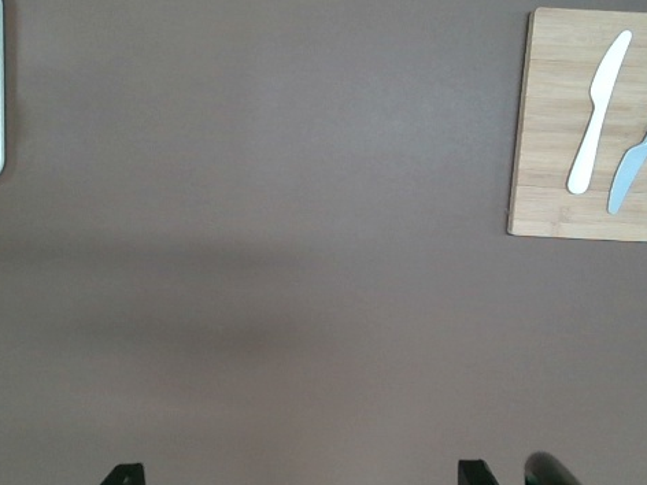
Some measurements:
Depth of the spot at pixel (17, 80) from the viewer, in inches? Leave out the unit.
23
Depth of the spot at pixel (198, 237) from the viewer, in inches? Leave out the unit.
24
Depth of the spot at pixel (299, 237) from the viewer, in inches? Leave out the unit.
24
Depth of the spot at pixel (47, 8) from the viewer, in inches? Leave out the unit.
23
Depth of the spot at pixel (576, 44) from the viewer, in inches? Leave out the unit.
22
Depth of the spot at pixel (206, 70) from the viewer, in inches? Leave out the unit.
23
